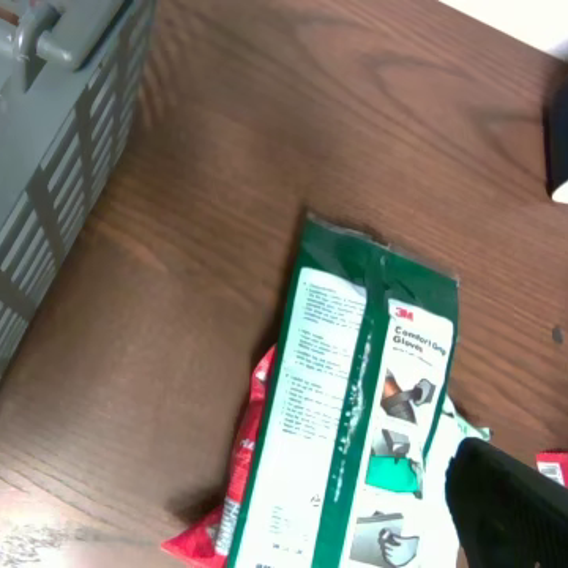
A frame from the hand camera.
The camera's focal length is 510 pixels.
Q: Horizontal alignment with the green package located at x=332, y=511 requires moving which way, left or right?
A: Right
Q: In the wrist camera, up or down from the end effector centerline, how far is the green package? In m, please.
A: Down: 0.205 m
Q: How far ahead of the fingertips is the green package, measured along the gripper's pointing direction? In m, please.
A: Around 0.162 m
